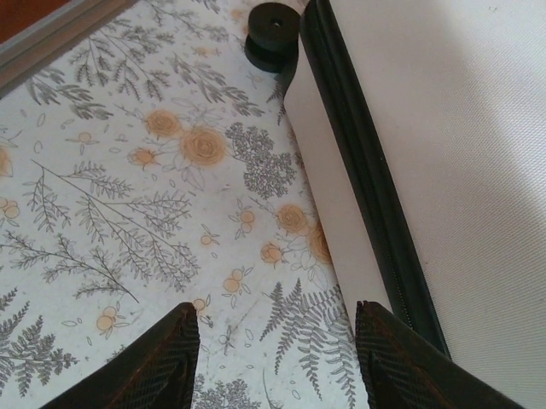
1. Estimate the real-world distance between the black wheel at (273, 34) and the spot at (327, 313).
About 27.1 centimeters
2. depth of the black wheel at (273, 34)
About 32.8 centimeters
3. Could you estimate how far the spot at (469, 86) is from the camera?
About 15.6 centimeters
